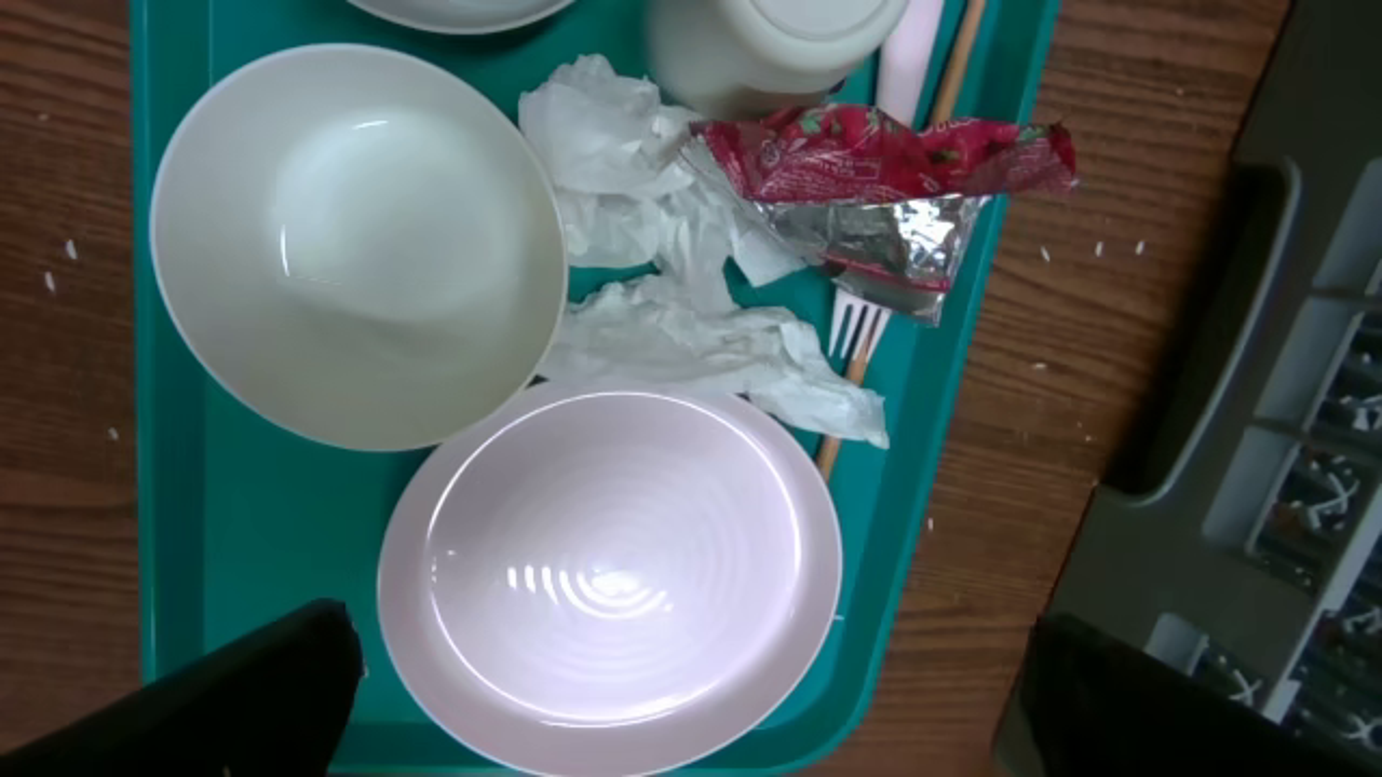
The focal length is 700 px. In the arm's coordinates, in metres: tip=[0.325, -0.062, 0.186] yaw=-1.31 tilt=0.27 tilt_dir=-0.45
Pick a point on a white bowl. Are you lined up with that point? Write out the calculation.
White bowl: pixel (357, 225)
Going straight down, the gripper lands at: (611, 376)
Error right in the image ~ -0.086 m
Error up in the image ~ 0.050 m
Image right, in the arm's axes = (cos(yaw), sin(yaw)) = (cos(-1.31), sin(-1.31)) = (0.258, -0.966)
Image up, in the arm's axes = (-sin(yaw), cos(yaw)) = (0.966, 0.258)
Move = error right * image right + error up * image up = -0.086 * (0.258, -0.966) + 0.050 * (0.966, 0.258) = (0.026, 0.096) m
New position = tip + move = (0.325, -0.062) + (0.026, 0.096) = (0.351, 0.034) m
Distance to move = sqrt(0.026**2 + 0.096**2) = 0.099 m
Lined up (within 0.02 m)? 0.099 >= 0.02, so no
